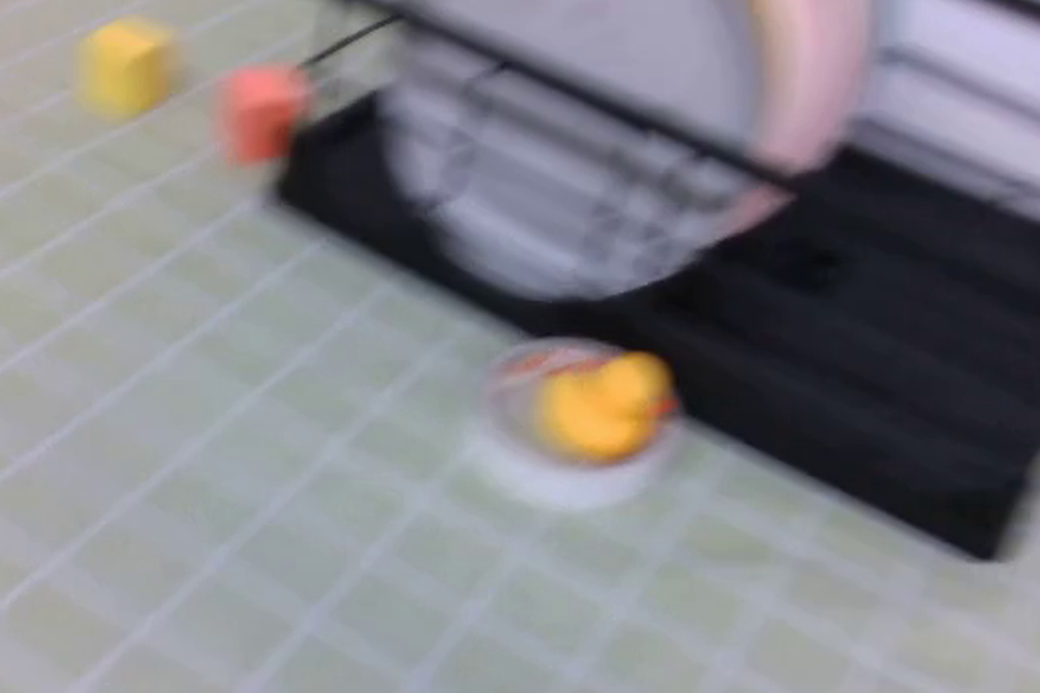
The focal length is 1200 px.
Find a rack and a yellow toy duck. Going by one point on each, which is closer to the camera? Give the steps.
Rack: pixel (869, 339), depth ~ 60.4 cm
Yellow toy duck: pixel (604, 411), depth ~ 54.2 cm
Compare the depths: 54.2 < 60.4
Answer: yellow toy duck
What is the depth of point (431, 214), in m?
0.61
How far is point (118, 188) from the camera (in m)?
0.63
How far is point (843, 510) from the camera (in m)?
0.56
